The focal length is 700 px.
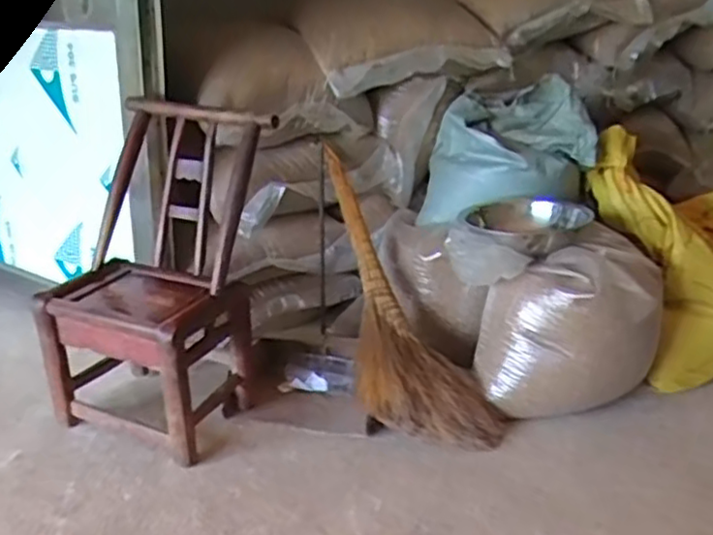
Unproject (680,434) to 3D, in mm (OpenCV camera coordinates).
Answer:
(688, 355, 1478)

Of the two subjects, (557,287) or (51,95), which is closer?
(557,287)

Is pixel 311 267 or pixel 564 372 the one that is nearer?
pixel 564 372

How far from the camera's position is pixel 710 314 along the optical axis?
5.568 feet

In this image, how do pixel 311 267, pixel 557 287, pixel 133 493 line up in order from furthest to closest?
pixel 311 267
pixel 557 287
pixel 133 493

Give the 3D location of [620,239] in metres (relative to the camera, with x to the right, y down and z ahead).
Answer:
(0.620, -0.065, 1.634)

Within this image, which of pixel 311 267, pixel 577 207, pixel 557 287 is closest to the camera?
pixel 557 287

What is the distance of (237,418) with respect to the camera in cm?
147.2

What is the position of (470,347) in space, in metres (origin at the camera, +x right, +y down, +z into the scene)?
(0.268, 0.188, 1.639)

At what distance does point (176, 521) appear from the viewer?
3.898 feet

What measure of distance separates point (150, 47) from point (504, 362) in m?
1.006

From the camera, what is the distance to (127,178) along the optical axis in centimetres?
155.8

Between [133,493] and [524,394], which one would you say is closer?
[133,493]

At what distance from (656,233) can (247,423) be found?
1090mm

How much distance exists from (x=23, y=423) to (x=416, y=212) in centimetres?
103.8

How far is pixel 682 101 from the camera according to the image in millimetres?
2227

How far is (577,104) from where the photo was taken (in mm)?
1657

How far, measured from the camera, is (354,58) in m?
1.702

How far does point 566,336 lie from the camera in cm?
142.0

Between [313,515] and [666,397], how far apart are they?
901 millimetres

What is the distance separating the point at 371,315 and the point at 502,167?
0.481 m

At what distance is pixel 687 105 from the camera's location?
2.284m

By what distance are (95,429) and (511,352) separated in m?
0.885
